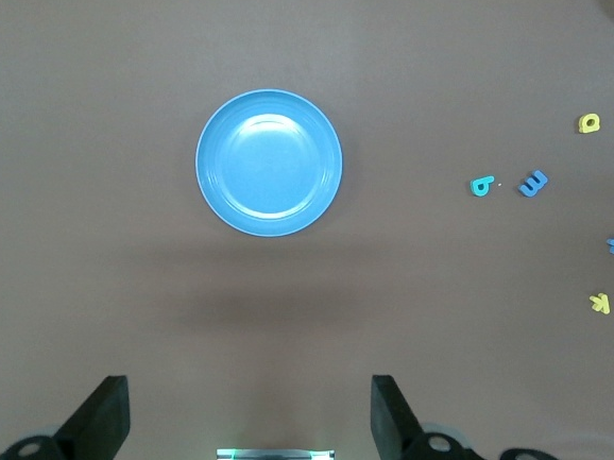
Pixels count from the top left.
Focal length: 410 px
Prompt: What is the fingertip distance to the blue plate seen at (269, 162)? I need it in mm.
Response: roughly 436 mm

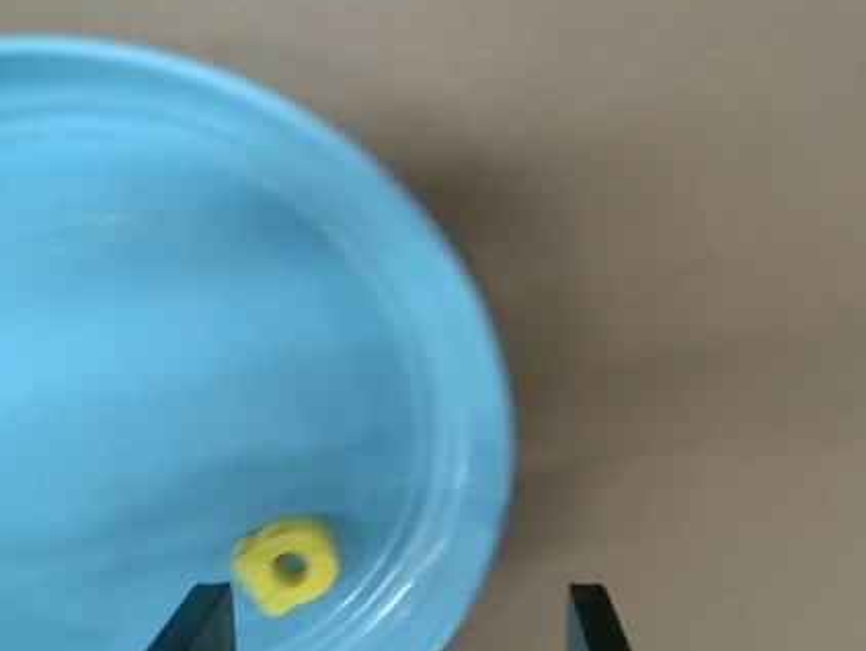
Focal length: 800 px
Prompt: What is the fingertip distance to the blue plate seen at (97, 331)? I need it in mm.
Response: roughly 100 mm

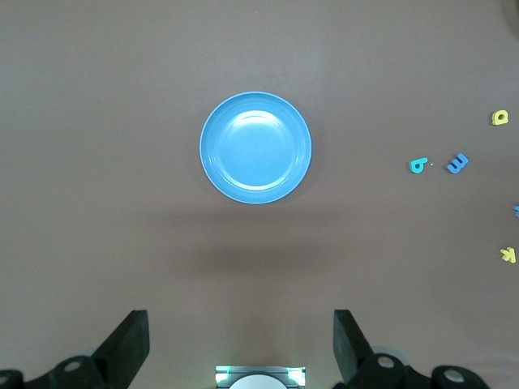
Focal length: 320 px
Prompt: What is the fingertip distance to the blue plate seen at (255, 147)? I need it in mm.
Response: roughly 436 mm

